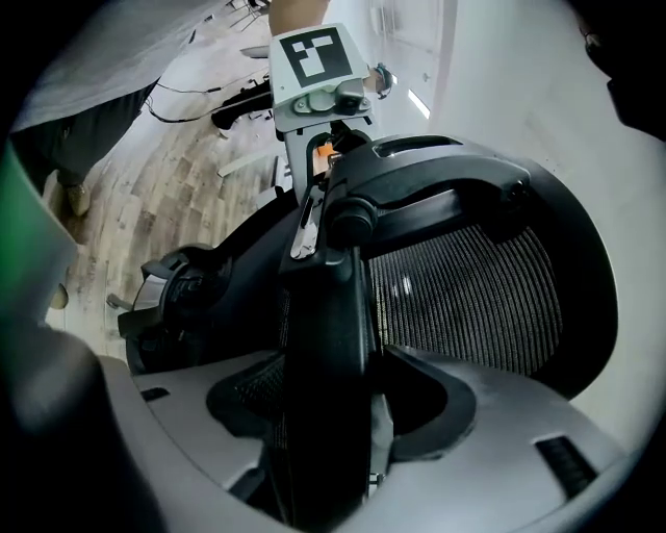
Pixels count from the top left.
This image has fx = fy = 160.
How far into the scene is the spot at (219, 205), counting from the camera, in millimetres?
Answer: 1609 millimetres
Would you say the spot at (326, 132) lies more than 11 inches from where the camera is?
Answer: Nope
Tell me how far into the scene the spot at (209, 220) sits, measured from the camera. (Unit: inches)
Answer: 58.0 inches
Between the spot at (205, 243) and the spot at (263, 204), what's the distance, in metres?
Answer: 1.204 metres
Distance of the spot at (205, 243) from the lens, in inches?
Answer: 55.3 inches
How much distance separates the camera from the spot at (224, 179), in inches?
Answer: 65.9 inches
